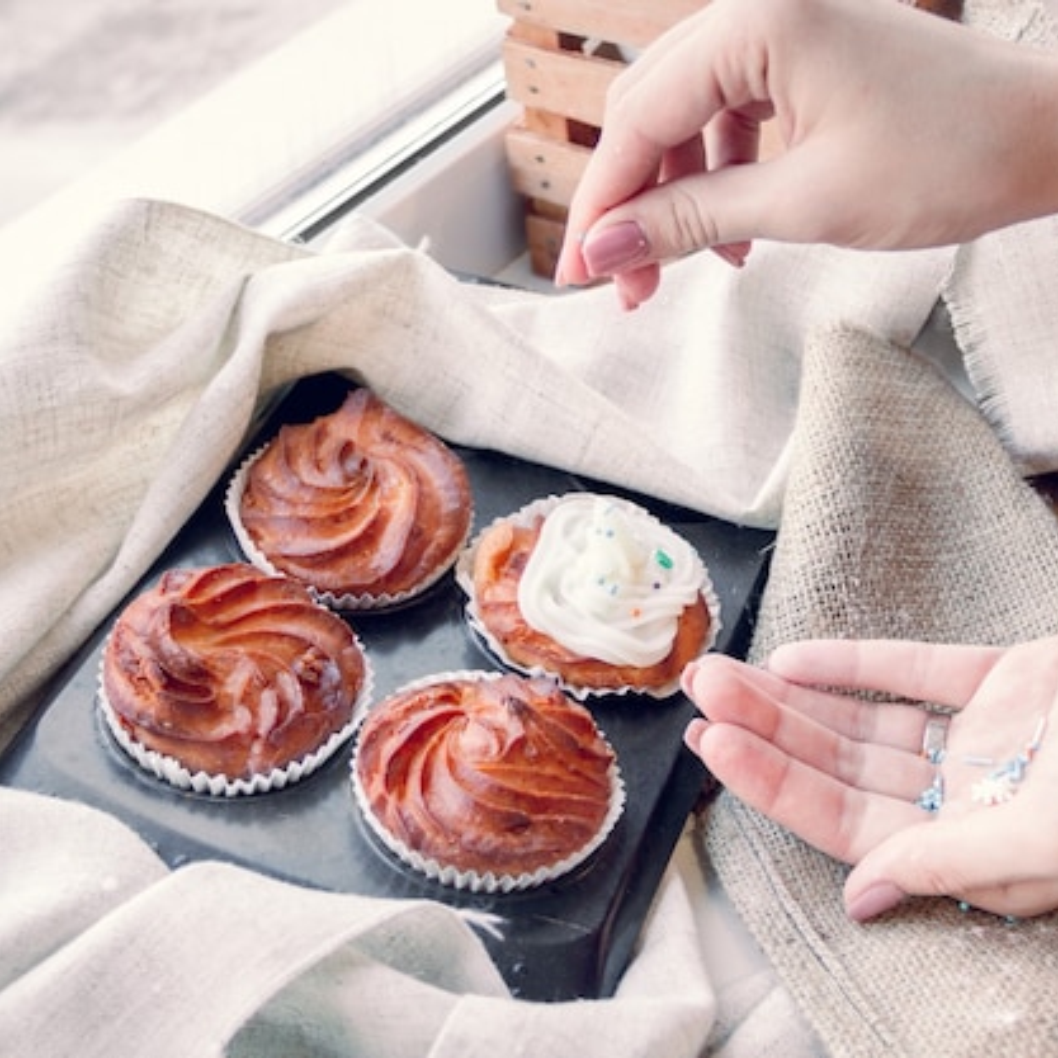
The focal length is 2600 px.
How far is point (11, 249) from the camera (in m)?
0.822
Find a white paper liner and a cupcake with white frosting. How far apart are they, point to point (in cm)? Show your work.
White paper liner: at (234, 782), depth ≈ 67.4 cm
Cupcake with white frosting: at (589, 594), depth ≈ 71.5 cm
Offset in the image plane ≈ 10.4 cm
Depth offset = 71.5 - 67.4 = 4.1 cm
Distance = √(offset in the image plane² + depth offset²) = √(10.4² + 4.1²) = 11.2 cm
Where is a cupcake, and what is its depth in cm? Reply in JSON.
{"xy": [229, 681], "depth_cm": 68.6}
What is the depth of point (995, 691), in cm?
68.7
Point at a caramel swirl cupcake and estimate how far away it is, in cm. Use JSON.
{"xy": [485, 780], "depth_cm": 66.5}
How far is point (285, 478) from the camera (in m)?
0.746
